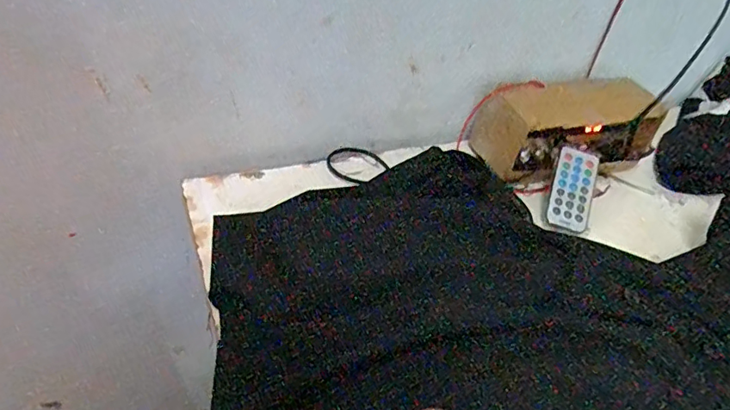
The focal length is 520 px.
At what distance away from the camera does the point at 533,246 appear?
0.389 m

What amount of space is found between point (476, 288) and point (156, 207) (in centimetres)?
31.4

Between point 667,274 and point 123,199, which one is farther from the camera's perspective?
point 123,199

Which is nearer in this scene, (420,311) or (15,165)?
(420,311)

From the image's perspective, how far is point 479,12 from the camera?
492 millimetres

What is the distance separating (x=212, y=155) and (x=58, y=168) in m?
0.125

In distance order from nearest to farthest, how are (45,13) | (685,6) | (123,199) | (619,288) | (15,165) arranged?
(45,13), (619,288), (15,165), (123,199), (685,6)

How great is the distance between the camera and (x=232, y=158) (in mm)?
494

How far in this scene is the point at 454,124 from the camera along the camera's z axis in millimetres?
577

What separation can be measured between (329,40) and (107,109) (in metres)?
0.190

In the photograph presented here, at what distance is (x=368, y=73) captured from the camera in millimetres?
486

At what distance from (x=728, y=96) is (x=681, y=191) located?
19.0cm

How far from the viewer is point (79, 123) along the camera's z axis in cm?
41.8

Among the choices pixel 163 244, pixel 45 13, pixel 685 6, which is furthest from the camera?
pixel 685 6

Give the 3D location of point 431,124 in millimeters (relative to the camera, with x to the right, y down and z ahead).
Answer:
(72, -86, 561)

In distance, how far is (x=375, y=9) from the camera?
0.448 meters

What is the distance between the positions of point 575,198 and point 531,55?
6.49 inches

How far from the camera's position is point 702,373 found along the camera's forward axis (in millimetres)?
346

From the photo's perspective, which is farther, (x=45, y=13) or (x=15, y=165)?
(x=15, y=165)

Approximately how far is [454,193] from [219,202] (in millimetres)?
214

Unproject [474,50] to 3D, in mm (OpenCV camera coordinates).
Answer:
(109, -154, 521)

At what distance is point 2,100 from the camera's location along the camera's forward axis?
37.2cm

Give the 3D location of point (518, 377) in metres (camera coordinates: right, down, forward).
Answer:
(0.100, 0.112, 0.339)
